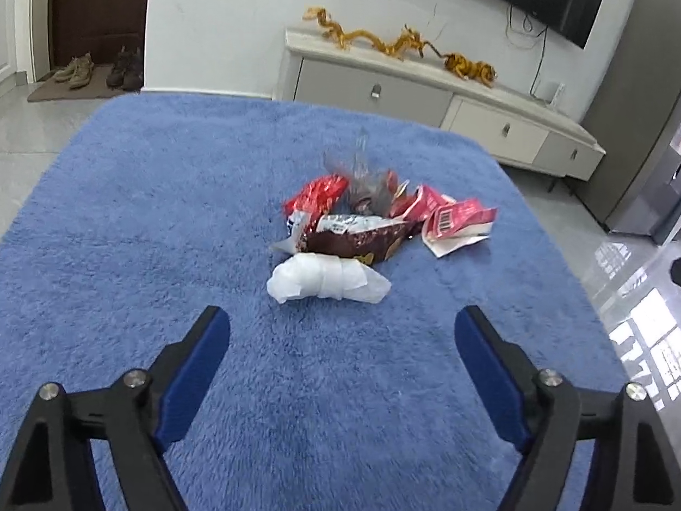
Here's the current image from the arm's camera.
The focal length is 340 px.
Measure the white tissue at 307,274 for me, longest side.
7.5 centimeters
Set the gripper width for the white tissue at 307,274: how wide is it?
2.8 centimeters
Who's farther from the camera here, the blue cloth at 340,431 or the white tissue at 307,274?
the white tissue
